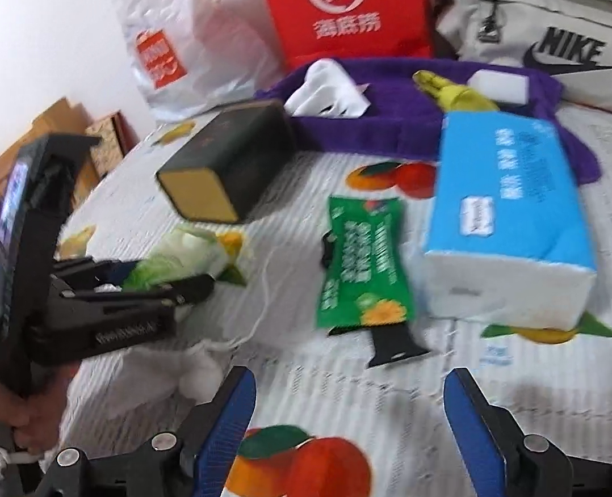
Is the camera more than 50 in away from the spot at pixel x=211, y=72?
no
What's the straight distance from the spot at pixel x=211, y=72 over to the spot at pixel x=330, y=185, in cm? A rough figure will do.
32
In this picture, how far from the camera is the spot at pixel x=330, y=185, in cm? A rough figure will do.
31
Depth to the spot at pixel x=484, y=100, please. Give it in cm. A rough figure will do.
26
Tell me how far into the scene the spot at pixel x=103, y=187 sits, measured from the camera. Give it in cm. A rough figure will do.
49
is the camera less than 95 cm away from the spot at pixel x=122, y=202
yes
